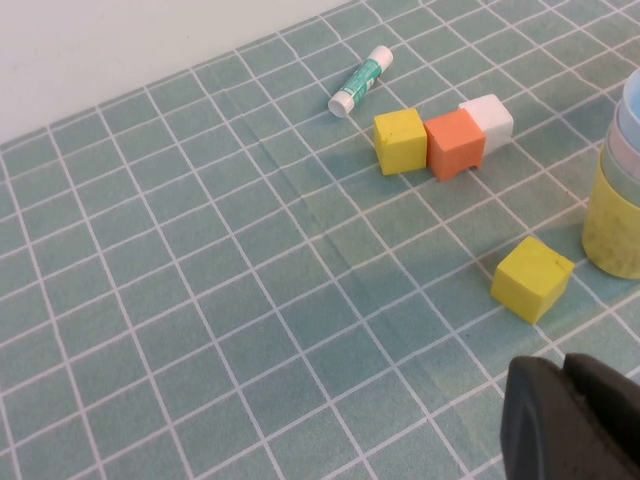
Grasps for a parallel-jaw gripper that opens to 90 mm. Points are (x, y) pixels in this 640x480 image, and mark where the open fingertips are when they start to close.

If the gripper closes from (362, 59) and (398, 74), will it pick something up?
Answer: Yes

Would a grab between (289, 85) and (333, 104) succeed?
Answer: No

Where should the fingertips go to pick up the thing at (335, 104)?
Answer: [[345, 79], [382, 93]]

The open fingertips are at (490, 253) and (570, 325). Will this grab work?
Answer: Yes

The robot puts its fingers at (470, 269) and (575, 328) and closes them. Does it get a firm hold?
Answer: Yes

